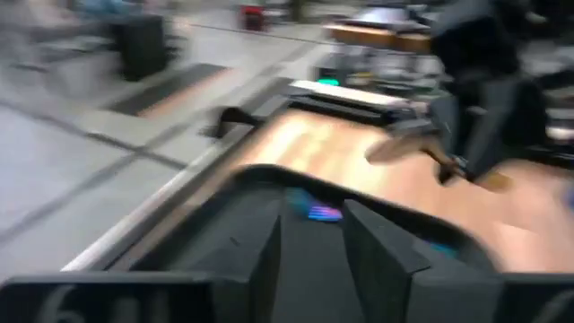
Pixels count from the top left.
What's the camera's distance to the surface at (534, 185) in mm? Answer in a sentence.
It's about 472mm away.
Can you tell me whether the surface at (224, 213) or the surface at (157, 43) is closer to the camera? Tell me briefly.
The surface at (224, 213), by the look of it.
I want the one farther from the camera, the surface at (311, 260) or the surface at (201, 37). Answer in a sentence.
The more distant is the surface at (201, 37).
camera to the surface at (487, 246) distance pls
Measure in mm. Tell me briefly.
About 366mm from the camera.
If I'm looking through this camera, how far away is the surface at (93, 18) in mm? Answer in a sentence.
I'd estimate 3064mm.
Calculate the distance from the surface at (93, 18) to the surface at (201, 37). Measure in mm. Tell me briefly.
Around 1639mm.
